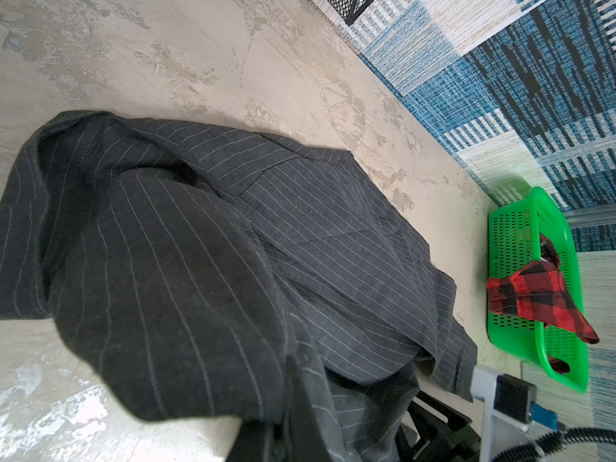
The point at column 283, row 102: how much farther than the point at column 24, row 245 (cm)?
20.3 centimeters
which of the point at column 69, row 362 and the point at column 261, row 29 does the camera see from farther away
The point at column 261, row 29
Depth comparison between the point at column 210, row 160 and the point at column 461, row 362: which is farther?
The point at column 461, row 362
Estimate how far from the lens the point at column 184, row 149 is. Give it in cm.
20.7 centimeters
